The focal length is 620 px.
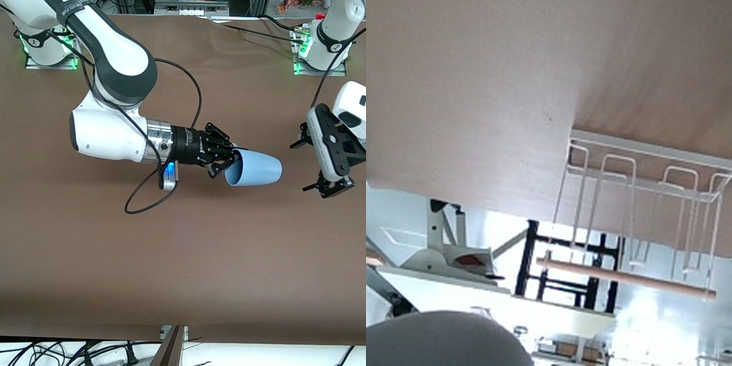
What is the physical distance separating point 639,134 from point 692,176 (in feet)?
0.441

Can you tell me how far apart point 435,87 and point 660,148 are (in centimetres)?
31.4

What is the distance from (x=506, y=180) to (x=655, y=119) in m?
0.411

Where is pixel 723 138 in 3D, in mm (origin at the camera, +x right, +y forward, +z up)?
(228, 810, 57)

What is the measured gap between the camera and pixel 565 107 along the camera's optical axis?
813 mm

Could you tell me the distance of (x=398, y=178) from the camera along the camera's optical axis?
4.133 ft

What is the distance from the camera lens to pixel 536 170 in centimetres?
106.1

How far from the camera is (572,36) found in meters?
0.660

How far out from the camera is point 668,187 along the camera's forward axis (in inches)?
38.71

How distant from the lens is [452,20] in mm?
679

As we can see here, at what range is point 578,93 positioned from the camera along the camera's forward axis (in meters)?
0.778

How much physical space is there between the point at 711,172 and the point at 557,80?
29.1 cm

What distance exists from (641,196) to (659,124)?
0.279m

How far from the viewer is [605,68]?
708mm

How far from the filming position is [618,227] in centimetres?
126.4

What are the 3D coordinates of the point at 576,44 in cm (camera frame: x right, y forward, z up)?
(3.1, 67.5, 14.6)

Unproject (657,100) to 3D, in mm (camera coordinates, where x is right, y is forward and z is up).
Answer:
(130, 750, 98)
